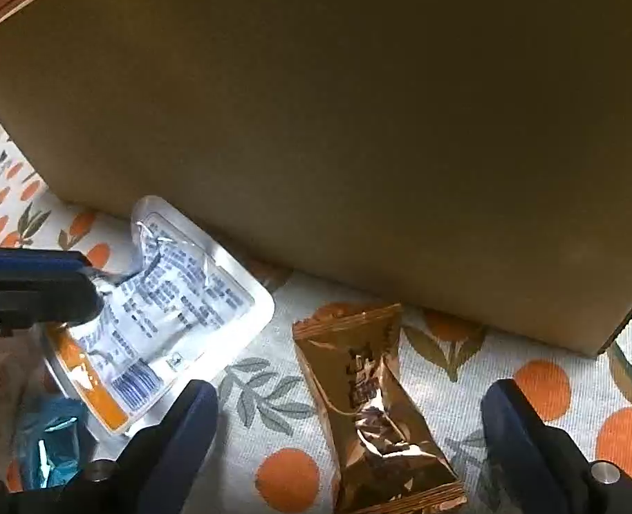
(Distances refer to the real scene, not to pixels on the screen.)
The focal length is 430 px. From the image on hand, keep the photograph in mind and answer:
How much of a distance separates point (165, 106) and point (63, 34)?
0.043 metres

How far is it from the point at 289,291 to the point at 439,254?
67mm

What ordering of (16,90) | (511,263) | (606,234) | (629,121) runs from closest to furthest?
(629,121), (606,234), (511,263), (16,90)

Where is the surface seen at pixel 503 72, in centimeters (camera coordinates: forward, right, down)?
(6.0, 3.0, -3.0)

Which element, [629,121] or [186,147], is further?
[186,147]

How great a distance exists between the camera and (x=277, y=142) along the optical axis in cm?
10.1

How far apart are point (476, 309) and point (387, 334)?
0.029 meters

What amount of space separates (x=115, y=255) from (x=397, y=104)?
0.554ft

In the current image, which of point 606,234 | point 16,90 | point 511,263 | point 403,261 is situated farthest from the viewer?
point 16,90

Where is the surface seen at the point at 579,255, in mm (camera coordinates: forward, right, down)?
(83, 59, -1)

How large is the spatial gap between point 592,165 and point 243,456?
123 millimetres

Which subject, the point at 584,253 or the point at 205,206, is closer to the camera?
the point at 584,253

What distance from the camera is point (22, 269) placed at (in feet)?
0.391

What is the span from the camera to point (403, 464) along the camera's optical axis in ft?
0.330

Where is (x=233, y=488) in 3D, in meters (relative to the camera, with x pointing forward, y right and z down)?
(0.117, -0.027, 0.071)

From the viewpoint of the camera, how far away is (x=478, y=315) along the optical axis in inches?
4.91

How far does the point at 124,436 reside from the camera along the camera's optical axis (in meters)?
0.135

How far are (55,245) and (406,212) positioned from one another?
8.22 inches

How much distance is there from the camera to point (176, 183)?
0.476ft

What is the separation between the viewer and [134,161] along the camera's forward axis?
0.146 metres

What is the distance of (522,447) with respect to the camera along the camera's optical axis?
0.267 feet

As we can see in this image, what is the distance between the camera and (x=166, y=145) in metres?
0.125
